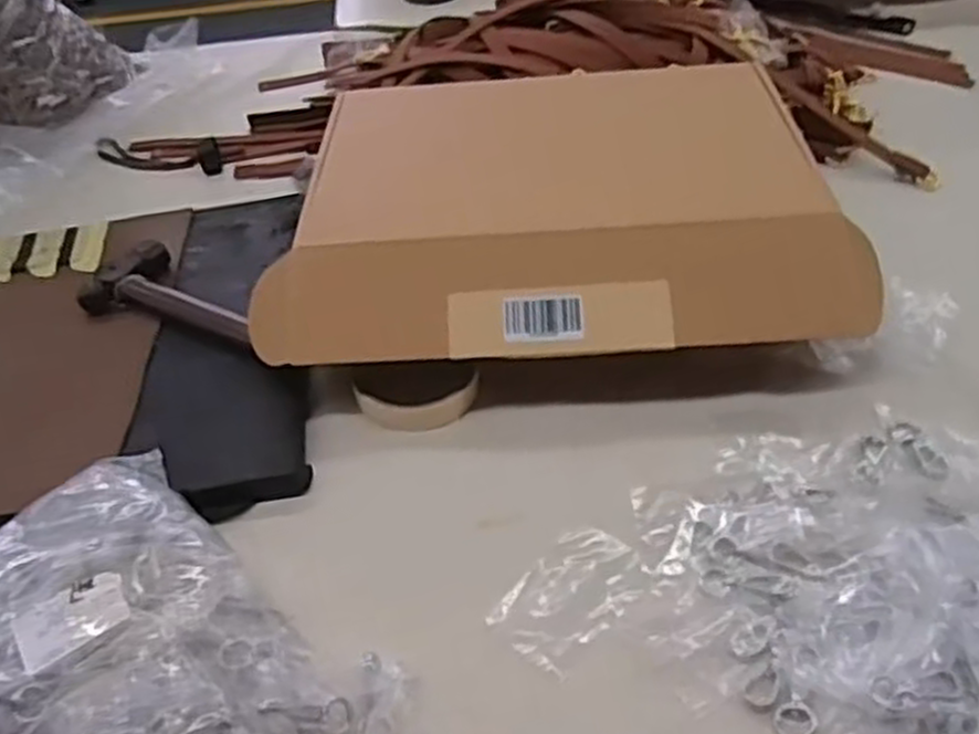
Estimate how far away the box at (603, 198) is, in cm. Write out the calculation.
Edge pixels: (246, 314), (883, 273)
Real size ≈ 45.6 cm
Size in the image = √((883 - 246)² + (314 - 273)²) = 638 px
Focal length ≈ 870 px
Distance = focal length × real size / size in the image = 870 × 45.6 / 638 = 62.2 cm
